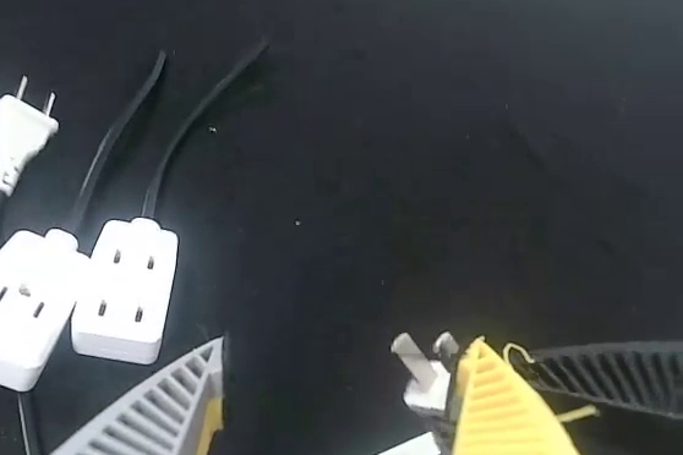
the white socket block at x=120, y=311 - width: 2.9 cm
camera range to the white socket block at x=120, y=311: 18.7 cm
